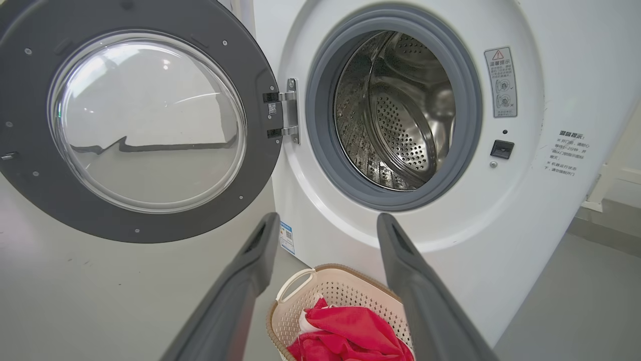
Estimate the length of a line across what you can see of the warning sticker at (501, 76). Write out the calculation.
Actual span ≈ 8.4 cm
Endpoints: (497, 48), (507, 116)
Span in the image = √((507 - 497)² + (116 - 48)²) = 69 px
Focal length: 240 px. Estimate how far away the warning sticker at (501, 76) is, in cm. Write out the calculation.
Depth = focal length × actual span / span in the image = 240 × 8.4 / 69 = 29.2 cm
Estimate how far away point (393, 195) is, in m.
0.49
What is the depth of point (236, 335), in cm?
6.5
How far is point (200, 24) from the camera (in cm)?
40.6
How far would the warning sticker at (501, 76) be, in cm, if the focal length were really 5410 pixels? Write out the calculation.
Depth = focal length × actual span / span in the image = 5410 × 8.4 / 69 = 658.6 cm
